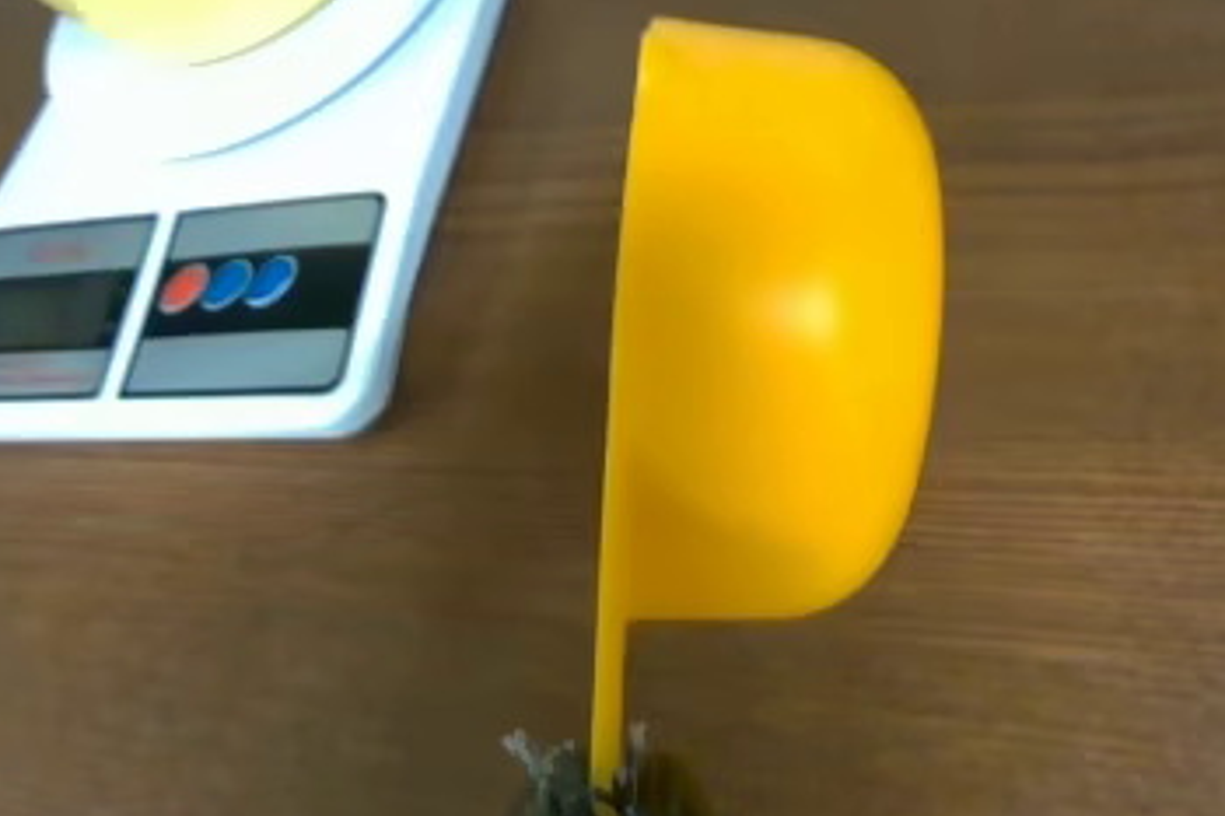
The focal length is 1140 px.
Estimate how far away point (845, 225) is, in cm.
9.8
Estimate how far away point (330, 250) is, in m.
0.28
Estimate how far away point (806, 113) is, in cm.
10.4
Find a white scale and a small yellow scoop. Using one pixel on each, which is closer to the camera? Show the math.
White scale: at (173, 306), depth ≈ 29.6 cm
Small yellow scoop: at (782, 197), depth ≈ 9.8 cm
Comparison: 9.8 < 29.6
Closer: small yellow scoop
